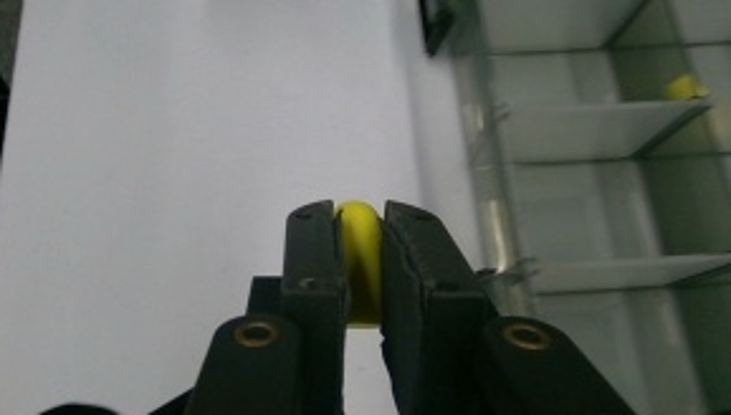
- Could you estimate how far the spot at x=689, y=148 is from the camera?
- 188mm.
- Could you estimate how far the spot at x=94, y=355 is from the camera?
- 177mm.
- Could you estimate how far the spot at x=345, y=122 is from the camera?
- 213mm.
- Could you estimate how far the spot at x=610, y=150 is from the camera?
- 207mm.
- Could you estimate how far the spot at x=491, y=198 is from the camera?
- 175mm.
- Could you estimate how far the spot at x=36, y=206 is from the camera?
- 192mm.
